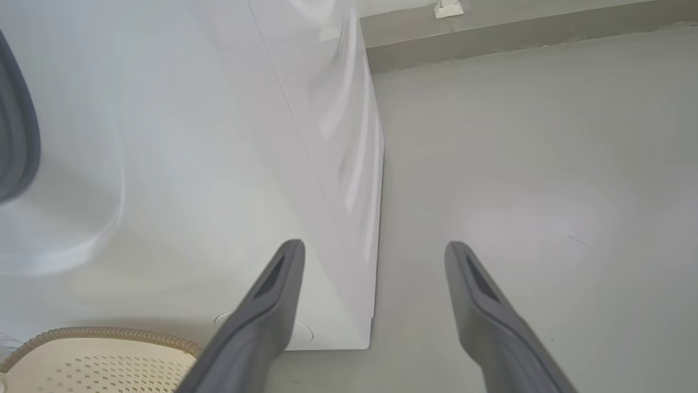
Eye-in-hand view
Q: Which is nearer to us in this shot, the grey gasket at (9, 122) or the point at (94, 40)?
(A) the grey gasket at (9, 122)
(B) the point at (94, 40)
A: B
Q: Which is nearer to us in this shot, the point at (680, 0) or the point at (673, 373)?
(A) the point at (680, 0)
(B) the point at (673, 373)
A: B
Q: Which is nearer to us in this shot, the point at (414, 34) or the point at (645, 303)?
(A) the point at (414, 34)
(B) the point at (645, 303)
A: B
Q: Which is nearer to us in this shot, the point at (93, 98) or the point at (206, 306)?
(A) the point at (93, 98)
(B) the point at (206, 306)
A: A
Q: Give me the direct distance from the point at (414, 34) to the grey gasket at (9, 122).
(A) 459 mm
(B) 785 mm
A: B
